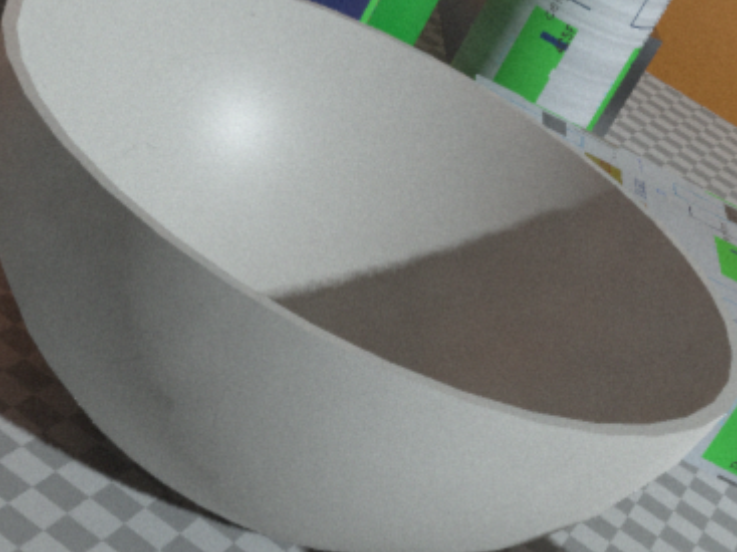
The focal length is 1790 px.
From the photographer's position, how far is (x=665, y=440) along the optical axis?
12.50 inches

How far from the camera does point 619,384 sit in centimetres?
39.2

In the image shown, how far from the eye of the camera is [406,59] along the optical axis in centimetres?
42.9

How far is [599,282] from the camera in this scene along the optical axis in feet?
1.351

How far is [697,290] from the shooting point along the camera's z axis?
1.274 ft

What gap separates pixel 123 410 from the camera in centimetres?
31.4

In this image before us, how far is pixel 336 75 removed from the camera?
1.408 ft

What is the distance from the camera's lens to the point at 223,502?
32.3 centimetres
